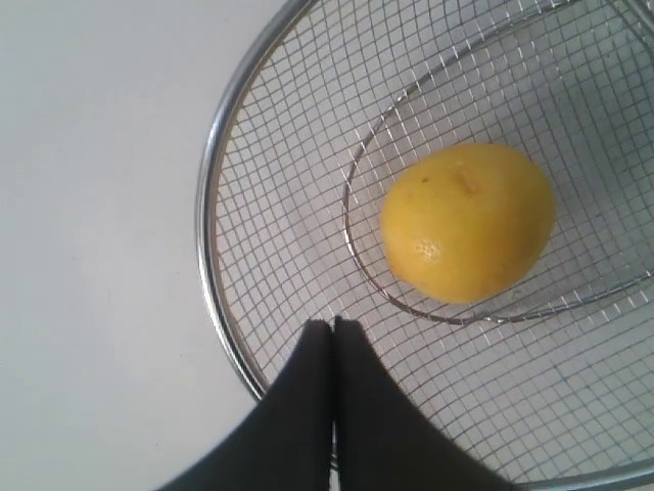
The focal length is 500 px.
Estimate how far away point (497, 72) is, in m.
0.215
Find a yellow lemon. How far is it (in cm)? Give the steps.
Position in the image: (468, 215)
Endpoints: (386, 254), (551, 189)
Apparent size = √((551 - 386)² + (254 - 189)²) = 177 px
Physical size ≈ 6.0 cm
Distance = focal length · physical size / apparent size = 500 · 6.0 / 177 = 16.9 cm
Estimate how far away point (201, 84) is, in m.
0.223
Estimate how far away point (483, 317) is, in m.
0.228
